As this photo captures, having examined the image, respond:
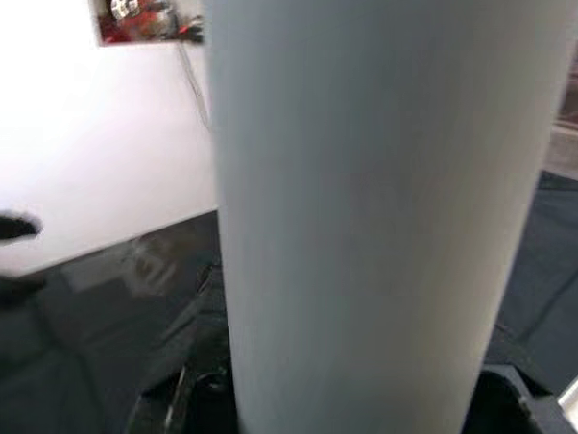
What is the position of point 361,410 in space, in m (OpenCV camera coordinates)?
(0.010, 0.028, 0.056)

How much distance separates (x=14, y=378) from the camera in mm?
326

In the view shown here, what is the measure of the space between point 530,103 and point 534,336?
423 mm

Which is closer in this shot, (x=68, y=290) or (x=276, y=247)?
(x=276, y=247)

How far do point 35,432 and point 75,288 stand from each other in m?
0.173

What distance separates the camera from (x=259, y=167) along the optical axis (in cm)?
4.9

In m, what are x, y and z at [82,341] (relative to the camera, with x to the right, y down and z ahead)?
(-0.194, 0.117, 0.364)

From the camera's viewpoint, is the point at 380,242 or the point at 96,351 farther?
the point at 96,351

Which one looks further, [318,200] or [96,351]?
[96,351]

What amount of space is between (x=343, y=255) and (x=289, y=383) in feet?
0.069

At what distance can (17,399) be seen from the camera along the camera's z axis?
30.9 centimetres

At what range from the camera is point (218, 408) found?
0.061 metres

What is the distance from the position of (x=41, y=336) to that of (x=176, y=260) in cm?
16.3

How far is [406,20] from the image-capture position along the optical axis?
0.038m

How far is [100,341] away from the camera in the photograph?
14.39 inches

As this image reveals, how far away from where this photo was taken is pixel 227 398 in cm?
6.1

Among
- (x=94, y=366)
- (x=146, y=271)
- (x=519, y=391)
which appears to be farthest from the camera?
(x=146, y=271)

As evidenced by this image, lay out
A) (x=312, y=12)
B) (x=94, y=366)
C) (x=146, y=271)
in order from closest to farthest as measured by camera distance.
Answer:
1. (x=312, y=12)
2. (x=94, y=366)
3. (x=146, y=271)

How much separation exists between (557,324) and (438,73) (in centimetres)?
46.2

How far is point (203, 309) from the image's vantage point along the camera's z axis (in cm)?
7.3

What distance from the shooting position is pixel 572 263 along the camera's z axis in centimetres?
49.8

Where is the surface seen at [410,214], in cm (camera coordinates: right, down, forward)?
(1.5, 0.0, 4.7)
